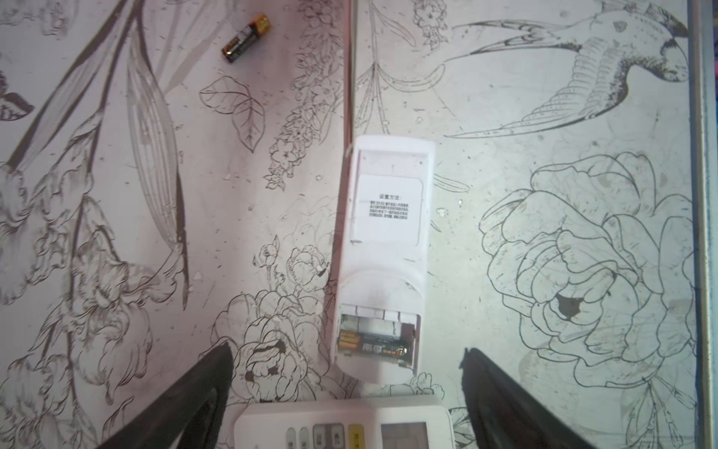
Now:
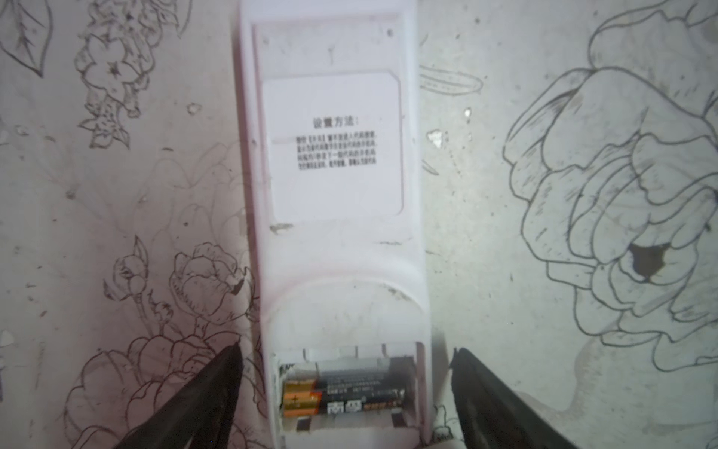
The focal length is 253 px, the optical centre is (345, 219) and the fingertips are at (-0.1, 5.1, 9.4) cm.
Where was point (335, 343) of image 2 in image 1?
[373, 305]
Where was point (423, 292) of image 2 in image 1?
[423, 289]
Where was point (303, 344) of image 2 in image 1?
[357, 302]
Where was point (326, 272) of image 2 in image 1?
[375, 267]
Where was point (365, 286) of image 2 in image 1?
[394, 278]
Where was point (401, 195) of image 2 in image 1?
[417, 237]
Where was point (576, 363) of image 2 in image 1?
[520, 365]
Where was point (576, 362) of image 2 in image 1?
[520, 365]
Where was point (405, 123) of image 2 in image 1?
[424, 203]
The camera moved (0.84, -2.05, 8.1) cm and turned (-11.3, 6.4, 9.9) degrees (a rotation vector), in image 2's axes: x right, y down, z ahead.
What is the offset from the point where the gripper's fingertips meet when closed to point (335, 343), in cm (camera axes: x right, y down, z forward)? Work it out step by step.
Same point in image 1: (373, 305)
Lens distortion: small
Without the rotation = (373, 305) rotated by (11.3, -6.4, -9.9) degrees = (354, 249)
Disparity in y = 249 - 343 = -94 px
Pixels from centre = 249 - 219 = 30 px
Depth = (focal length × move down - pixels from centre × move ahead) / disparity = (253 × (-2.05) - 30 × 8.1) / (-94) = (-518.65 - 243) / (-94) = -761.65 / (-94) = 8.1 cm
Right of the camera ≈ -0.3 cm
Down from the camera ≈ 3.7 cm
From the fingertips = (right, down, depth) - fingertips = (-0.3, 3.7, 8.1) - (-0.1, 5.1, 9.4) = (-0.2, -1.4, -1.3) cm
Would closing now pinch that exact spot? maybe
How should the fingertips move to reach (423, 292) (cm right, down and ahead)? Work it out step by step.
Same point in image 1: (423, 289)
Lens distortion: small
Without the rotation = (423, 289) rotated by (11.3, -6.4, -9.9) degrees = (397, 225)
Disparity in y = 225 - 292 = -67 px
Pixels from centre = 225 - 219 = 6 px
Depth = (focal length × move down - pixels from centre × move ahead) / disparity = (253 × (-2.05) - 6 × 8.1) / (-67) = (-518.65 - 48.6) / (-67) = -567.25 / (-67) = 8.5 cm
Right of the camera = (x - centre x) × depth / focal length = (423 - 345) × 8.5 / 253 = 2.6 cm
Down from the camera = (y - centre y) × depth / focal length = (292 - 219) × 8.5 / 253 = 2.5 cm
From the fingertips = (right, down, depth) - fingertips = (2.6, 2.5, 8.5) - (-0.1, 5.1, 9.4) = (2.7, -2.6, -0.9) cm
Would closing now pinch that exact spot? no
